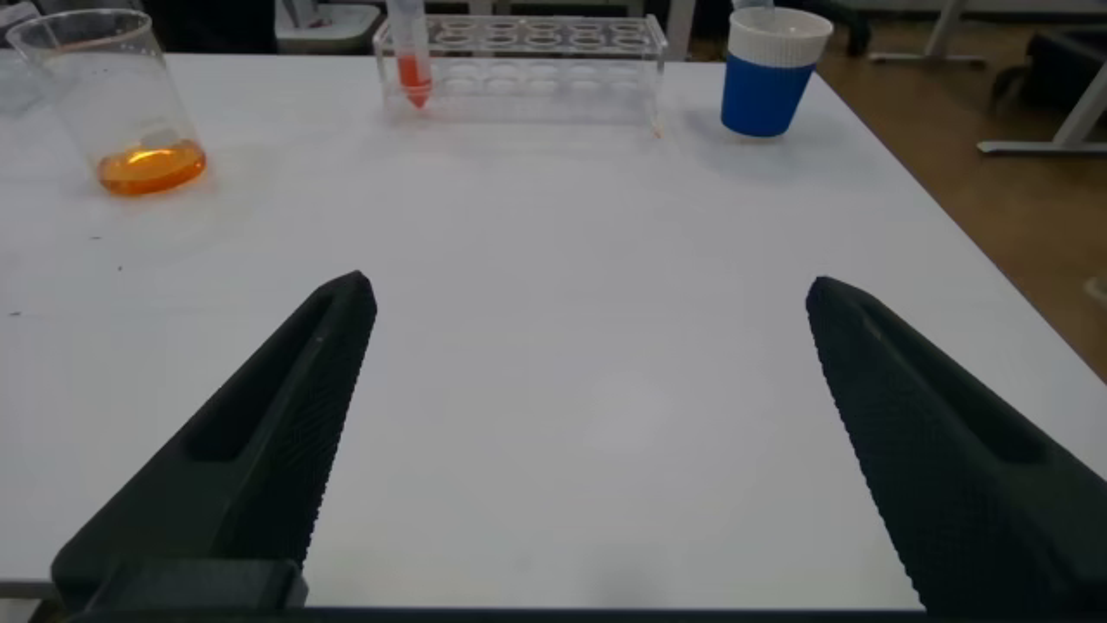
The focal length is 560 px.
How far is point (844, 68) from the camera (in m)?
2.630
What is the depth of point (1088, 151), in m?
1.999
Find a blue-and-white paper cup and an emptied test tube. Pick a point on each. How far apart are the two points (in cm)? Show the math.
Blue-and-white paper cup: at (774, 51), depth ≈ 42.2 cm
Emptied test tube: at (405, 33), depth ≈ 45.3 cm
Gap across the image ≈ 28.8 cm
Depth gap = 45.3 - 42.2 = 3.1 cm
Straight-line distance = √(gap across the image² + depth gap²) = √(28.8² + 3.1²) = 29.0 cm
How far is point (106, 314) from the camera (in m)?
0.322
